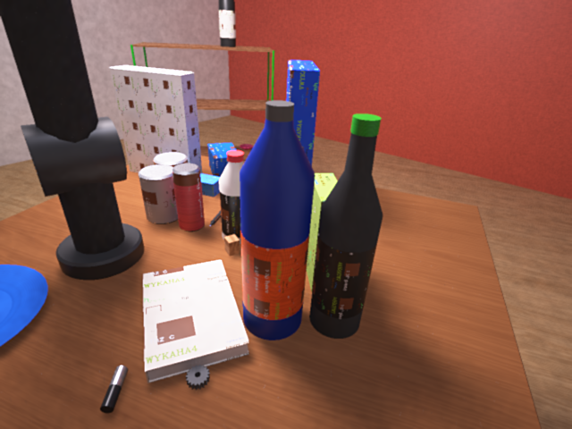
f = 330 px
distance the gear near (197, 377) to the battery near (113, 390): 9cm
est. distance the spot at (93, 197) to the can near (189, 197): 17cm
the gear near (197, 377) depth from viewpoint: 40cm
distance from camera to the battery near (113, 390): 38cm
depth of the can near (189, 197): 65cm
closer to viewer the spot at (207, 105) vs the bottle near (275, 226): the bottle near (275, 226)
